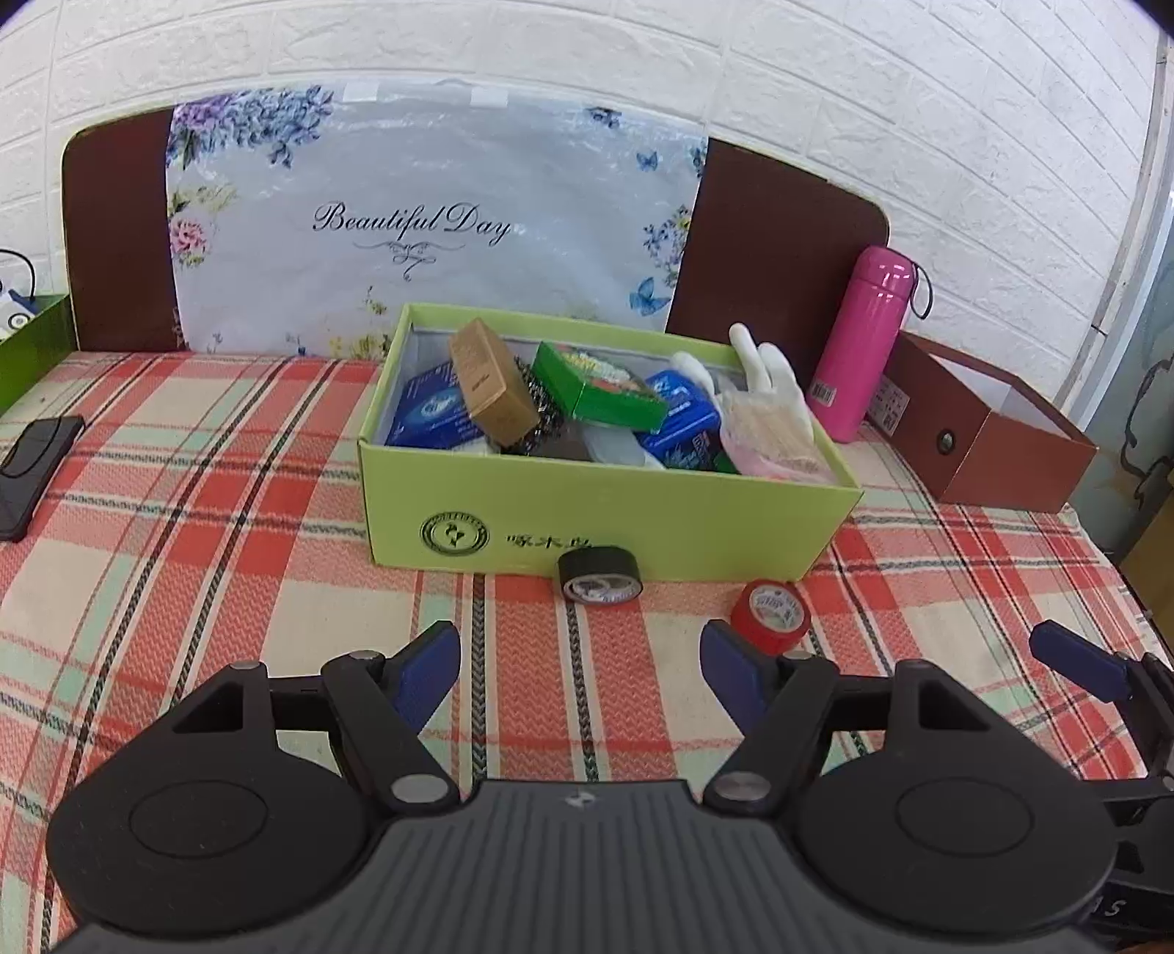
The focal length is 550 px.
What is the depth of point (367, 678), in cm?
8.9
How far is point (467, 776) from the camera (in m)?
0.21
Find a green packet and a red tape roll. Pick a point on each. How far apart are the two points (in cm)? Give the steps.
Green packet: at (593, 389), depth ~ 27.7 cm
Red tape roll: at (772, 614), depth ~ 29.9 cm
Difference across the image ~ 16.2 cm
Depth difference = 29.9 - 27.7 = 2.2 cm
Straight-line distance = sqrt(difference across the image**2 + depth difference**2) = sqrt(16.2**2 + 2.2**2) = 16.3 cm
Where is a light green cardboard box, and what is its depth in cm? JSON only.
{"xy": [438, 508], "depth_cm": 26.4}
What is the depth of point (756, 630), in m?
0.29
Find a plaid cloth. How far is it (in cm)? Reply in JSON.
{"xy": [197, 534], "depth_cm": 27.6}
